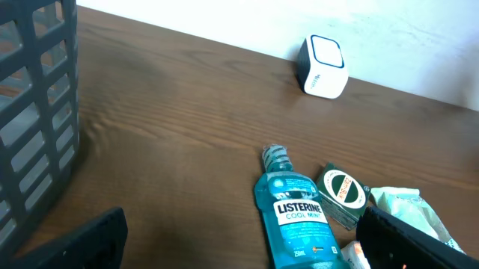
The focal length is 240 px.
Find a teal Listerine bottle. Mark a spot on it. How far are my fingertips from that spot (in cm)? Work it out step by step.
Where the fingertips would meet: pixel (238, 220), depth: about 9.5 cm
Teal Listerine bottle: pixel (303, 245), depth: about 21.8 cm
Forward = object depth - fingertip depth = 21.8 - 9.5 = 12.3 cm
Right of the fingertips: about 5.7 cm
Down from the fingertips: about 6.6 cm
Total distance = sqrt(forward^2 + right^2 + down^2) = sqrt(12.3^2 + 5.7^2 + 6.6^2) = 15.1 cm
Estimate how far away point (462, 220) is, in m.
0.358
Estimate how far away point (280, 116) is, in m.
0.420
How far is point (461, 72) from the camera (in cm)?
65.5
